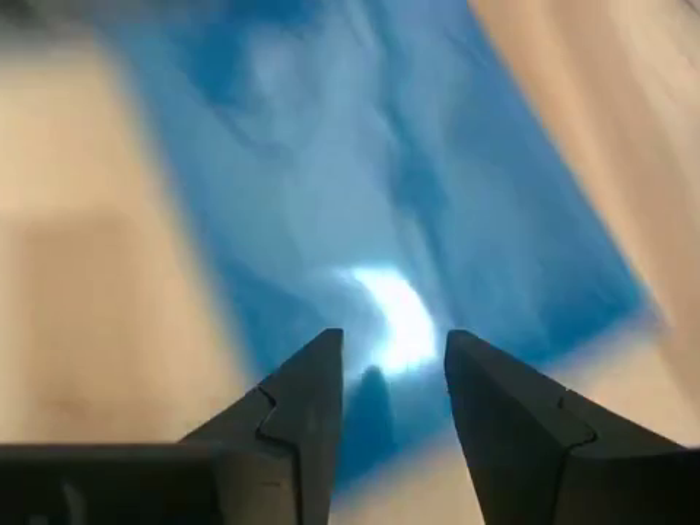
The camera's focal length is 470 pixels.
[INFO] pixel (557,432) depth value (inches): 2.4
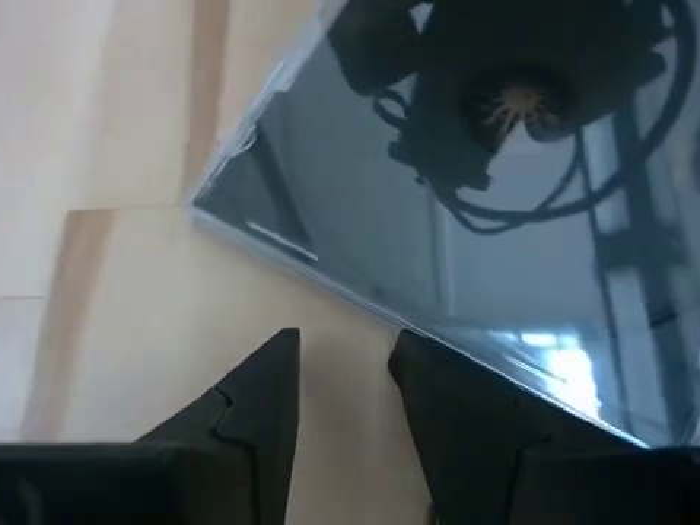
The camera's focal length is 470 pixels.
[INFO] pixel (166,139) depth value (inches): 5.3
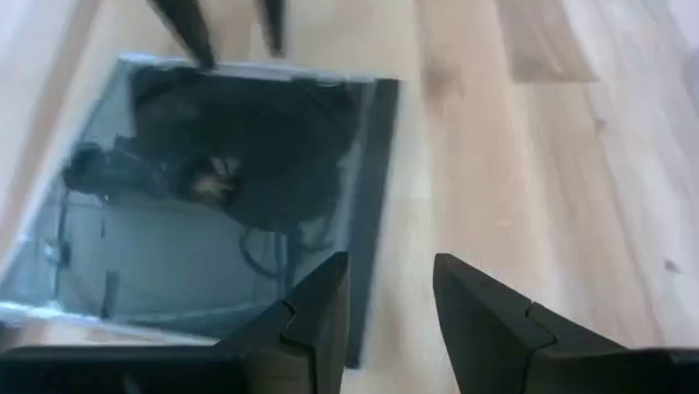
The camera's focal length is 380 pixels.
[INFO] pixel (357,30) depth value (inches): 7.7
